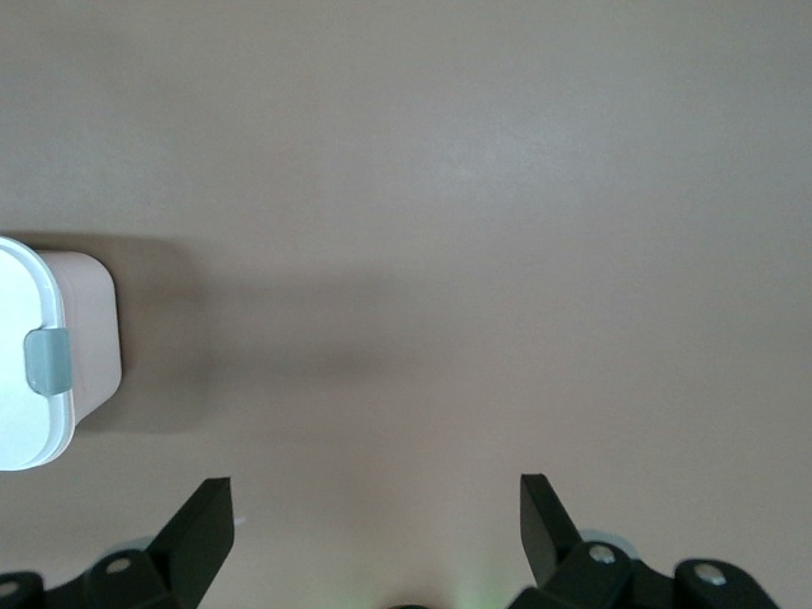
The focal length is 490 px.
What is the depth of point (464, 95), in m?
0.557
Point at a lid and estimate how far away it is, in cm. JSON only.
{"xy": [34, 345], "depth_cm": 46.4}
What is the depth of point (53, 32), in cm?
55.6
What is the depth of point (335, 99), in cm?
56.2
